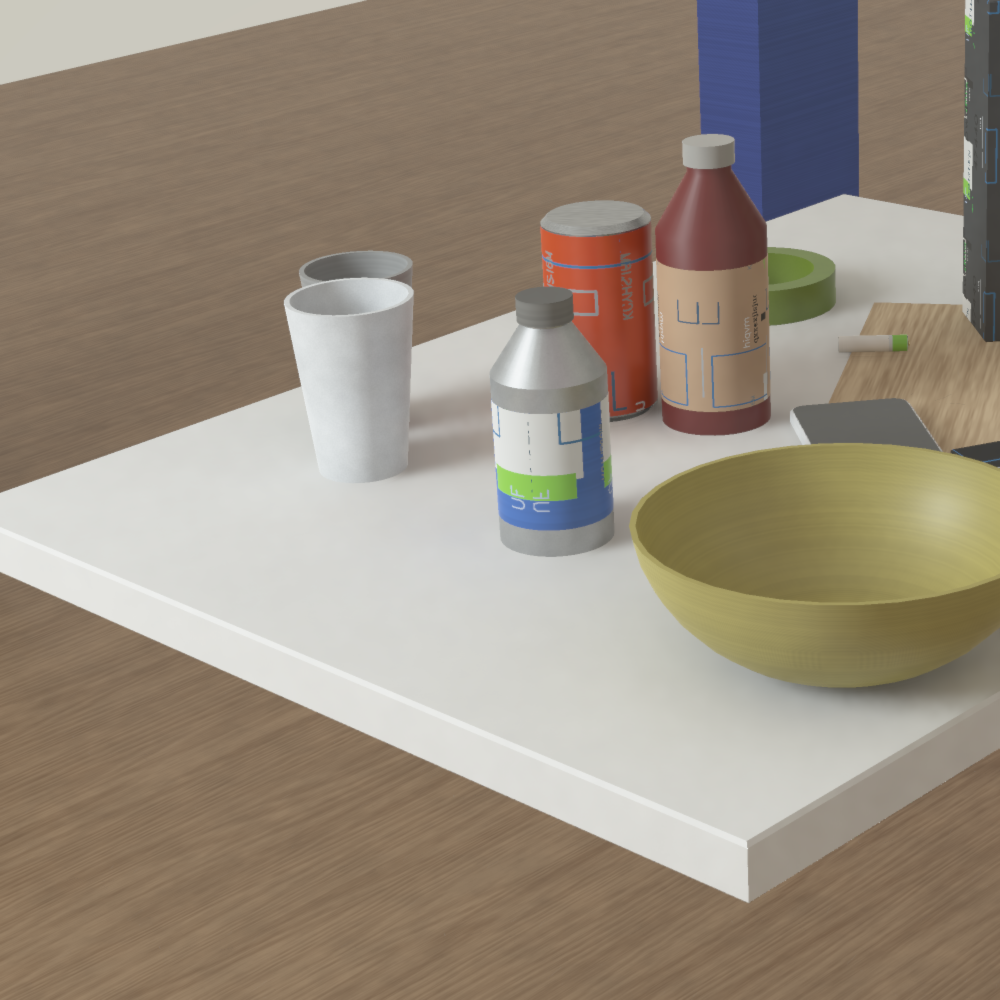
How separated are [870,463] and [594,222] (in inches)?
11.32

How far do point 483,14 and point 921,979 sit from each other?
478.7cm

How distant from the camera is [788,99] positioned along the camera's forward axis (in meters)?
3.52

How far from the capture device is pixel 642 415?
1503 millimetres

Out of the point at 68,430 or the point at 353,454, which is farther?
the point at 68,430

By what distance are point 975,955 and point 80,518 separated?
1.20m

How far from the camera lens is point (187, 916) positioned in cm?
245.3

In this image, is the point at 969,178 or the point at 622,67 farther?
the point at 622,67

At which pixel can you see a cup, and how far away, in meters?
[355, 373], 1.394 meters

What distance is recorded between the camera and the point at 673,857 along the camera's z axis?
3.466ft

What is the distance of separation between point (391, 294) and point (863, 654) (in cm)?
45.2

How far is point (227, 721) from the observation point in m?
2.85

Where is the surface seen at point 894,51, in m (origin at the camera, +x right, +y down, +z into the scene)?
(0.947, -1.077, 5.958)

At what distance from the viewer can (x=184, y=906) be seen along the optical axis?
8.106 ft

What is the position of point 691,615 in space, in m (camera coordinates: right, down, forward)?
(0.086, 0.052, 1.120)

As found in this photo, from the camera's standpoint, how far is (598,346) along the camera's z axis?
4.834 feet

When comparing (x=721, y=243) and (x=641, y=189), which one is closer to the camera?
(x=721, y=243)

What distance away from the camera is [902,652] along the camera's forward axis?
3.587 feet
